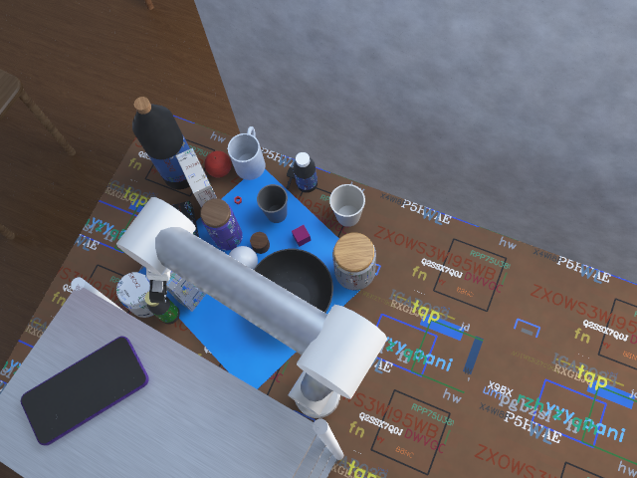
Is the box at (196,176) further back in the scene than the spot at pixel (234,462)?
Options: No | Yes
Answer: Yes
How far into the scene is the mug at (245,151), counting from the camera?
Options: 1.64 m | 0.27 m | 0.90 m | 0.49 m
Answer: 1.64 m
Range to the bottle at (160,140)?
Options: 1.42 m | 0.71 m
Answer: 1.42 m
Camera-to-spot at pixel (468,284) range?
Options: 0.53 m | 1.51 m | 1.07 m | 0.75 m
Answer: 1.51 m
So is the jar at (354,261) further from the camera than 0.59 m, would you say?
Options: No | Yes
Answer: Yes
